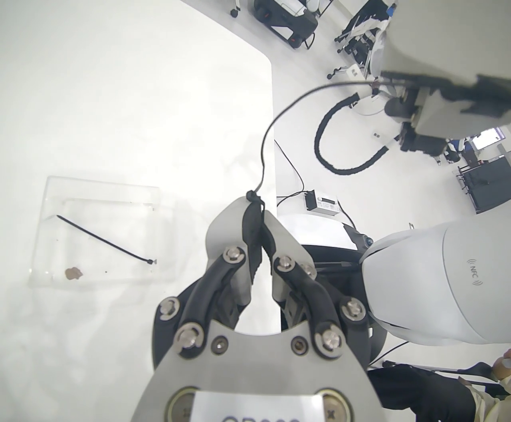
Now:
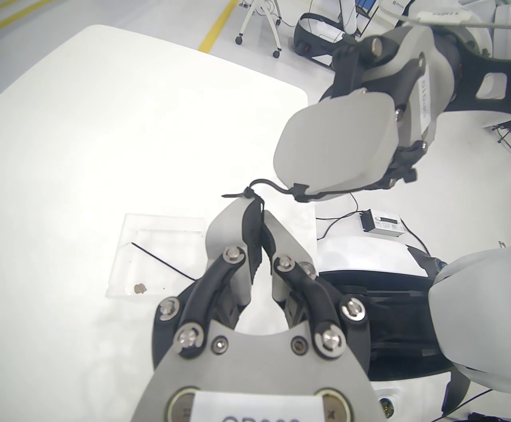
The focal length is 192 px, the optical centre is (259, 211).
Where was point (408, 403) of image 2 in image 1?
hidden
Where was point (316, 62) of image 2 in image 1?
[275, 32]
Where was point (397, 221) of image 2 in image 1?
[335, 202]
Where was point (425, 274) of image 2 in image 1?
[355, 247]
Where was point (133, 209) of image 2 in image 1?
[57, 172]
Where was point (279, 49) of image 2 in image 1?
[238, 9]
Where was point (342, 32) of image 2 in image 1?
[304, 8]
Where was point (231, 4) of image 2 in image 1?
out of view
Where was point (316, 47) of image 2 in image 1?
[276, 16]
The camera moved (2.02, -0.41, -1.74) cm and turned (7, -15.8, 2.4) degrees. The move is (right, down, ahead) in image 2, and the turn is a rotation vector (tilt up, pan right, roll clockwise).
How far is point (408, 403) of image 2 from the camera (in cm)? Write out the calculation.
Same point in image 1: hidden, so can't triangulate
Depth ≈ 41.1 cm
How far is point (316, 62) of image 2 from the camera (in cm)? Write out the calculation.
Same point in image 1: (275, 32)
Lens distortion: too large to triangulate
Depth ≈ 209.7 cm
